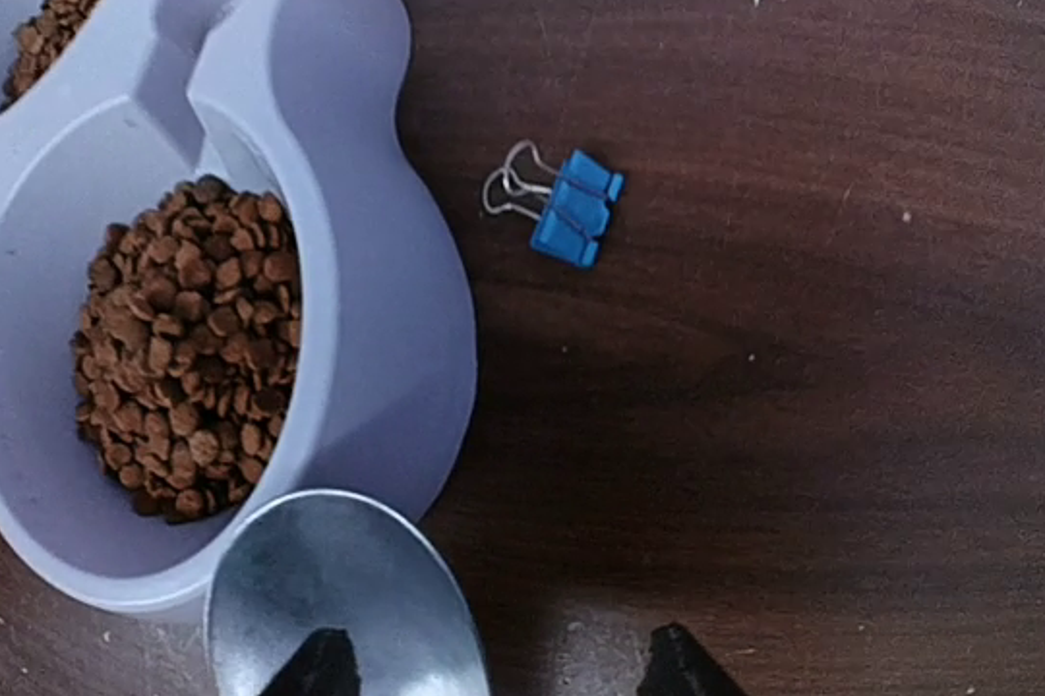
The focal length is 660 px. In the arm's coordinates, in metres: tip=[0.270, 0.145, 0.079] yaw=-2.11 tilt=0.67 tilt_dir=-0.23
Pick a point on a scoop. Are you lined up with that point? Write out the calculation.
Scoop: pixel (326, 559)
Spot straight below the gripper: (559, 579)
Gap right in the image ≈ -0.034 m
Gap up in the image ≈ 0.014 m
Image right, in the arm's axes = (cos(yaw), sin(yaw)) = (cos(-2.11), sin(-2.11)) = (-0.513, -0.858)
Image up, in the arm's axes = (-sin(yaw), cos(yaw)) = (0.858, -0.513)
Move = gap right · image right + gap up · image up = -0.034 · (-0.513, -0.858) + 0.014 · (0.858, -0.513) = (0.029, 0.022) m
Target = tip + move = (0.270, 0.145) + (0.029, 0.022) = (0.299, 0.167) m
Length of the move = √(0.029² + 0.022²) = 0.036 m
Lined up (within 0.02 m)? 0.036 ≥ 0.02, so no
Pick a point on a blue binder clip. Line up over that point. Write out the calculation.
Blue binder clip: pixel (569, 211)
Spot straight below the gripper: (559, 579)
Gap right in the image ≈ 0.007 m
Gap up in the image ≈ 0.092 m
Image right, in the arm's axes = (cos(yaw), sin(yaw)) = (cos(-2.11), sin(-2.11)) = (-0.513, -0.858)
Image up, in the arm's axes = (-sin(yaw), cos(yaw)) = (0.858, -0.513)
Move = gap right · image right + gap up · image up = 0.007 · (-0.513, -0.858) + 0.092 · (0.858, -0.513) = (0.075, -0.053) m
Target = tip + move = (0.270, 0.145) + (0.075, -0.053) = (0.345, 0.092) m
Length of the move = √(0.075² + (-0.053)²) = 0.092 m
Lined up to begin with (within 0.02 m)? 0.092 ≥ 0.02, so no
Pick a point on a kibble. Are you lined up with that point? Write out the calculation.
Kibble: pixel (188, 337)
Spot straight below the gripper: (559, 579)
Gap right in the image ≈ -0.084 m
Gap up in the image ≈ 0.060 m
Image right, in the arm's axes = (cos(yaw), sin(yaw)) = (cos(-2.11), sin(-2.11)) = (-0.513, -0.858)
Image up, in the arm's axes = (-sin(yaw), cos(yaw)) = (0.858, -0.513)
Move = gap right · image right + gap up · image up = -0.084 · (-0.513, -0.858) + 0.060 · (0.858, -0.513) = (0.095, 0.041) m
Target = tip + move = (0.270, 0.145) + (0.095, 0.041) = (0.365, 0.186) m
Length of the move = √(0.095² + 0.041²) = 0.103 m
Lined up (within 0.02 m)? 0.103 ≥ 0.02, so no
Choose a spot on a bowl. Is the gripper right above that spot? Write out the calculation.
Bowl: pixel (238, 53)
Spot straight below the gripper: (559, 579)
Gap right in the image ≈ -0.065 m
Gap up in the image ≈ 0.126 m
Image right, in the arm's axes = (cos(yaw), sin(yaw)) = (cos(-2.11), sin(-2.11)) = (-0.513, -0.858)
Image up, in the arm's axes = (-sin(yaw), cos(yaw)) = (0.858, -0.513)
Move = gap right · image right + gap up · image up = -0.065 · (-0.513, -0.858) + 0.126 · (0.858, -0.513) = (0.141, -0.009) m
Target = tip + move = (0.270, 0.145) + (0.141, -0.009) = (0.411, 0.136) m
Length of the move = √(0.141² + (-0.009)²) = 0.141 m
Lined up (within 0.02 m)? 0.141 ≥ 0.02, so no
